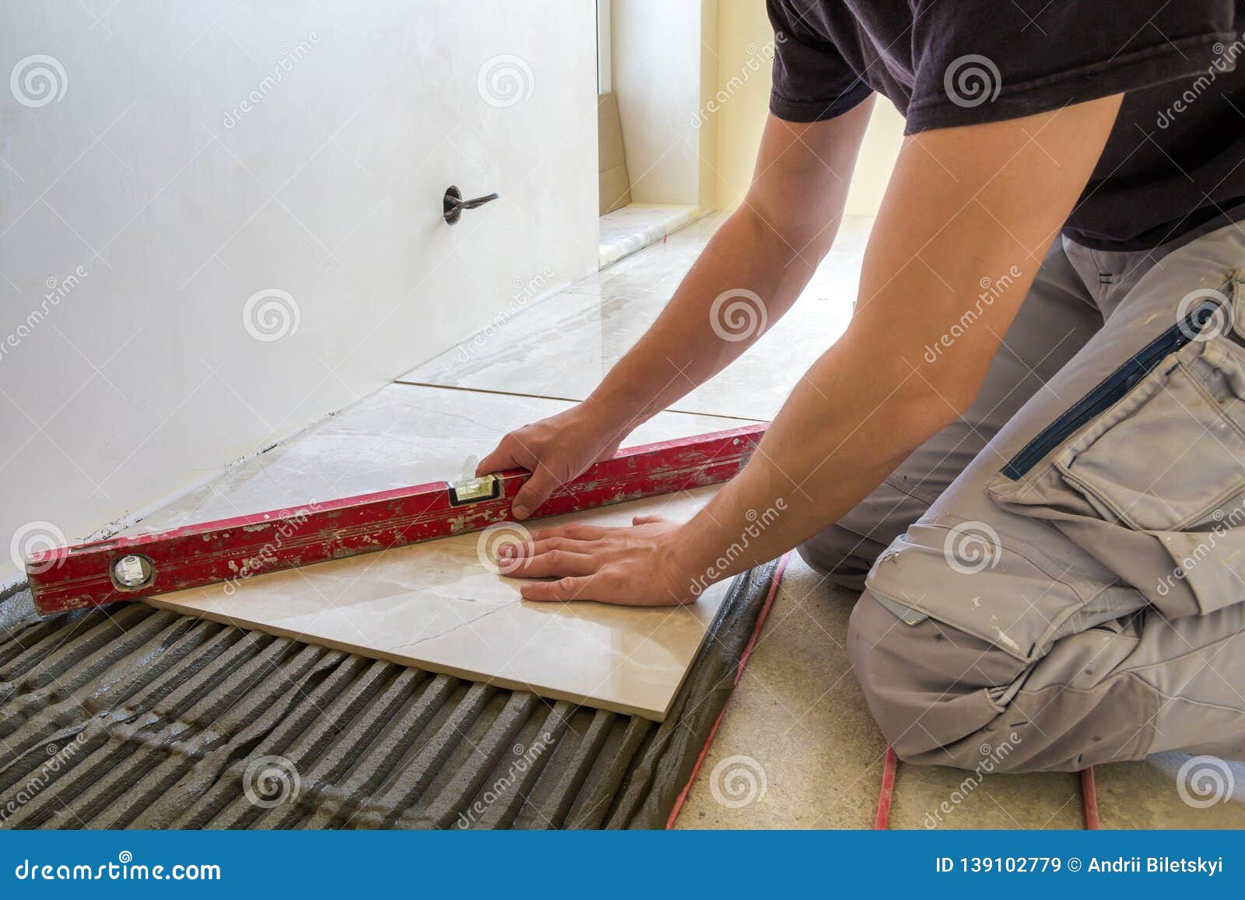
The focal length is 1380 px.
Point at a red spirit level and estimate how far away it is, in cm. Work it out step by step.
Location: (365, 524)
Edge pixels: (31, 584), (759, 439)
Span in pixels = sqrt((759 - 31)^2 + (584 - 439)^2) = 742 px
True span: about 71.8 cm
Distance = focal length * true span / span in pixels = 1380 * 71.8 / 742 = 133.5 cm
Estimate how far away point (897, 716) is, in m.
1.064
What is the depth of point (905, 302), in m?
0.955
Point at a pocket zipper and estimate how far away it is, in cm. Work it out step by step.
Location: (1109, 390)
Edge pixels: (1005, 474), (1217, 302)
Span in pixels = sqrt((1217 - 1005)^2 + (474 - 302)^2) = 273 px
True span: about 20.1 cm
Distance = focal length * true span / span in pixels = 1380 * 20.1 / 273 = 101.6 cm
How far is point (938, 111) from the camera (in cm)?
91.9
